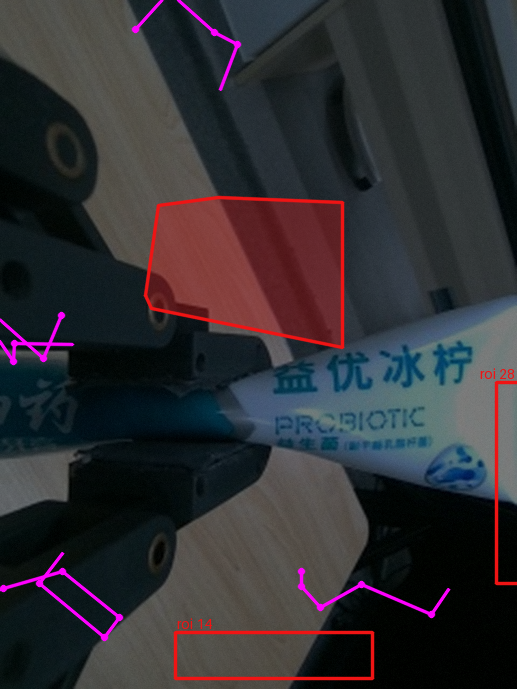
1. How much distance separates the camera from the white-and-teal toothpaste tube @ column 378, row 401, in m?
0.09 meters
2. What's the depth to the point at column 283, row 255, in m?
1.49 meters
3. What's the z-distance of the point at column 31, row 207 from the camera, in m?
0.06 meters
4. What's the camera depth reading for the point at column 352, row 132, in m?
1.77 meters
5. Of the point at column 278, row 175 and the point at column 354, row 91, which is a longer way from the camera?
The point at column 278, row 175
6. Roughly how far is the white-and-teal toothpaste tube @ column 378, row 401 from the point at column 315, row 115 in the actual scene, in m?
1.87 meters
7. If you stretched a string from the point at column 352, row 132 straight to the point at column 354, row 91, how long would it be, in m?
0.52 meters
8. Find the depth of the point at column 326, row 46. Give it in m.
1.52 meters
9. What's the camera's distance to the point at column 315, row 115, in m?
1.74 meters
